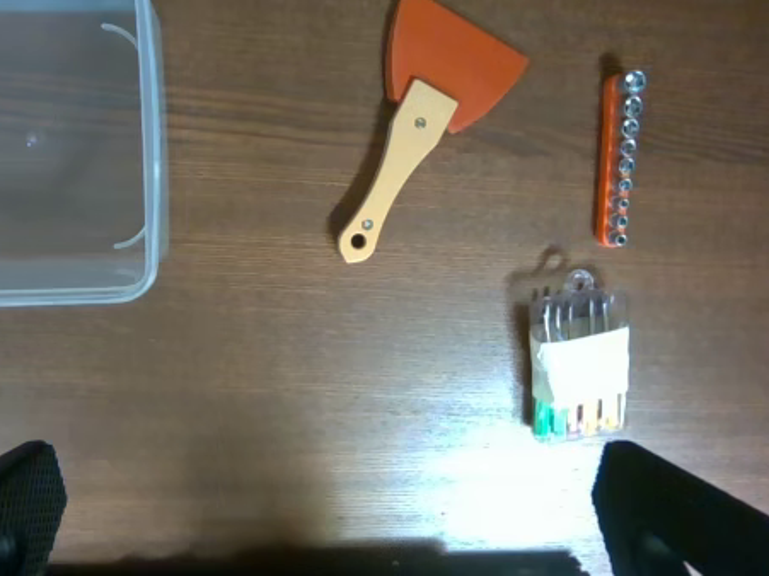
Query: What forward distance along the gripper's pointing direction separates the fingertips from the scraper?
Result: ~12.9 inches
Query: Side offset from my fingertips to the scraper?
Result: right by 3.4 inches
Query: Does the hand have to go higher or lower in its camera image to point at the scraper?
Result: up
